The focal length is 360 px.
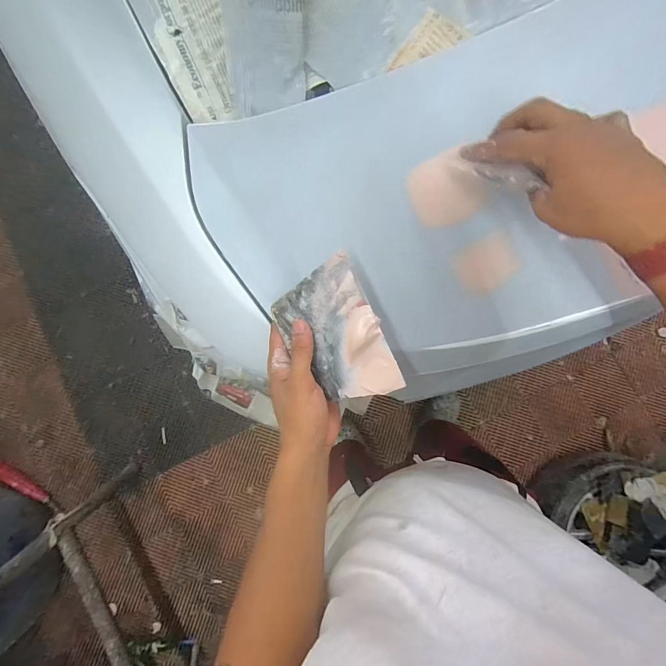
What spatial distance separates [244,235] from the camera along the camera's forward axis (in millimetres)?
396

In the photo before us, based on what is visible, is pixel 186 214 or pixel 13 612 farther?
pixel 13 612

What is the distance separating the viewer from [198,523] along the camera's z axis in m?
1.350

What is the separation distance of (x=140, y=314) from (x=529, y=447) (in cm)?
163.6

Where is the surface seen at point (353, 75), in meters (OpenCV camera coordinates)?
(0.023, -0.292, 0.405)

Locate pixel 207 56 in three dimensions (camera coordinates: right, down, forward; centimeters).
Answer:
(-13.7, -30.1, 38.8)

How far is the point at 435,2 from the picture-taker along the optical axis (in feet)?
1.290

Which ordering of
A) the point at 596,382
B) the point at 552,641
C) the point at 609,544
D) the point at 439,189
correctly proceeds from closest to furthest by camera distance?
the point at 552,641, the point at 439,189, the point at 609,544, the point at 596,382

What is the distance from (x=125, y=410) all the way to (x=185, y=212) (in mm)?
1273

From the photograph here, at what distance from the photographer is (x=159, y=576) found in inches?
51.50

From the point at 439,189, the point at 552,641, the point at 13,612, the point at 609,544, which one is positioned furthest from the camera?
the point at 609,544

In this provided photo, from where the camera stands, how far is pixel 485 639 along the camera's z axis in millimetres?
221

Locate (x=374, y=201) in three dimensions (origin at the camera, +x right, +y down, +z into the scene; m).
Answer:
(0.048, -0.152, 0.413)

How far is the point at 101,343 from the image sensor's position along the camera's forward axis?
57.36 inches

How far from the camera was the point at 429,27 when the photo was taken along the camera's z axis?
0.397 meters

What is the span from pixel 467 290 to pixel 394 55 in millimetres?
277

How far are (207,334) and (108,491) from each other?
1209mm

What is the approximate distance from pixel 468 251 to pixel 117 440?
58.15 inches

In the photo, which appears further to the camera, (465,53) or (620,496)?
(620,496)

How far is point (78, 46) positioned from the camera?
390mm

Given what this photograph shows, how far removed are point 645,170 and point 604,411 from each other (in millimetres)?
1501

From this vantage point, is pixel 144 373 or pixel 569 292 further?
pixel 144 373

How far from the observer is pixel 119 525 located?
1.328 meters
